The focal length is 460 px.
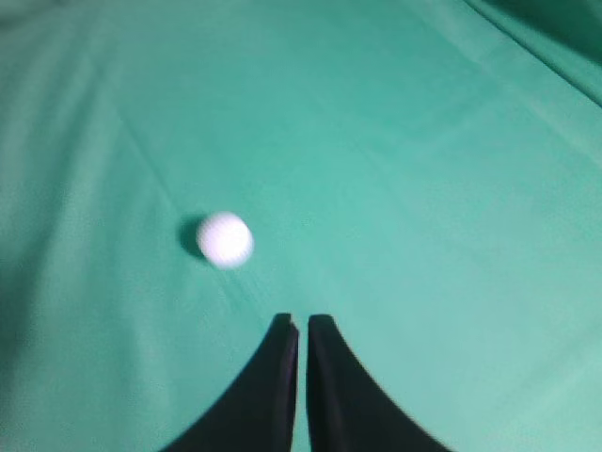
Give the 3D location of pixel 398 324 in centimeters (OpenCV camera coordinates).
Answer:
(7.3, 8.8, 35.5)

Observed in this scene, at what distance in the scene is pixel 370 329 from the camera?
1.163ft

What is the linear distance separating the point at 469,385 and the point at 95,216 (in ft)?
1.10

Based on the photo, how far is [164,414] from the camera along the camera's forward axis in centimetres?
33.5

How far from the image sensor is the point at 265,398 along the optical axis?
0.252 feet

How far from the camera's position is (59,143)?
455mm

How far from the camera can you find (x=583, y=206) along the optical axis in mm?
387

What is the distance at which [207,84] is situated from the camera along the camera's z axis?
0.48 m

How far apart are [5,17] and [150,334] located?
43.1 centimetres

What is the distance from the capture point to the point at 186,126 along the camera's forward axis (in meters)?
0.45

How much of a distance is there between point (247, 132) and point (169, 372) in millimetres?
224

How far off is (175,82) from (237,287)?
9.35 inches

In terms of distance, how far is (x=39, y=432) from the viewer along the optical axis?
1.095 feet

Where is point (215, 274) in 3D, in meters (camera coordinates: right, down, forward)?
(-0.072, 0.054, 0.380)

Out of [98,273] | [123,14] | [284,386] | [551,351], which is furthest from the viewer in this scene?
[123,14]

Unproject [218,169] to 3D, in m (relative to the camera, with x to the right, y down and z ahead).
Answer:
(-0.078, -0.036, 0.426)

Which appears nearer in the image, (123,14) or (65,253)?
(65,253)

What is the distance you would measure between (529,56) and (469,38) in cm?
6.1

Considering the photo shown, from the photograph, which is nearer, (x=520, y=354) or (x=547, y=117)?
(x=520, y=354)

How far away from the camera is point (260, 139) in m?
0.44

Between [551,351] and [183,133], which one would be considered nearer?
[551,351]

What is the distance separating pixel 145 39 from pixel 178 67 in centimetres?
6.3

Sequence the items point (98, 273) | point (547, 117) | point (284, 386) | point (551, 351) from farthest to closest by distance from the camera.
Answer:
point (547, 117)
point (98, 273)
point (551, 351)
point (284, 386)
